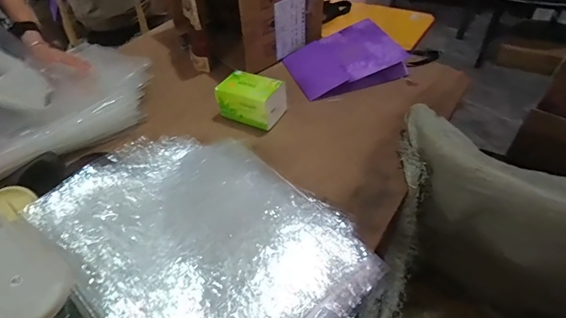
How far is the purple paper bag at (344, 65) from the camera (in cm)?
91.4
